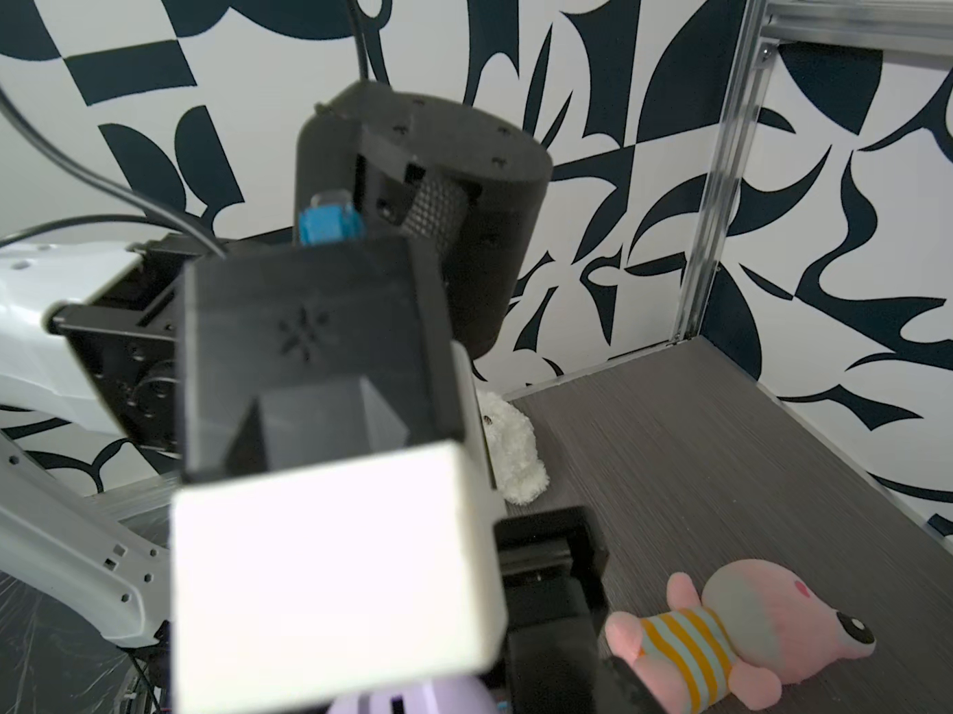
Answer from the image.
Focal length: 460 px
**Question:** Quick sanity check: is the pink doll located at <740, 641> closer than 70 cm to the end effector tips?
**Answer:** Yep

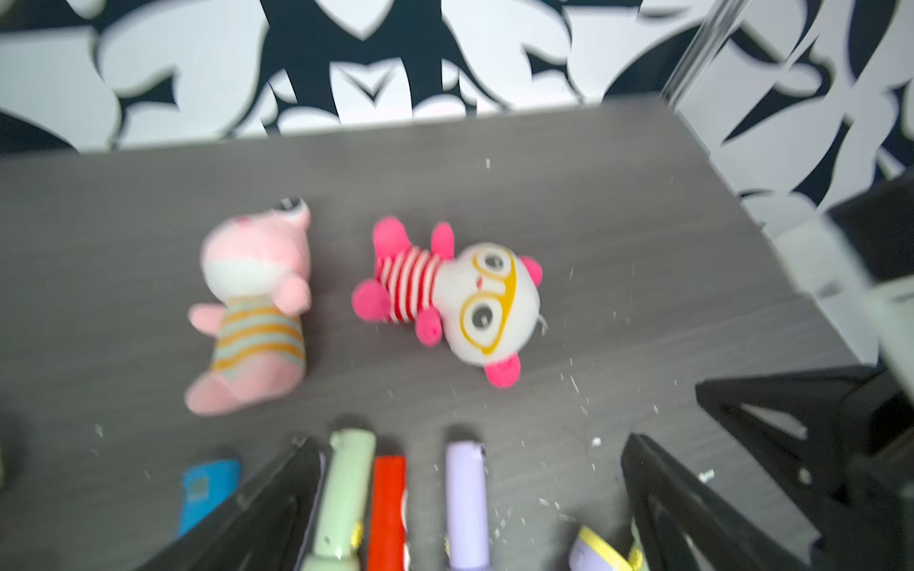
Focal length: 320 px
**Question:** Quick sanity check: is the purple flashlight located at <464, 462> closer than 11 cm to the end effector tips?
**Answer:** Nope

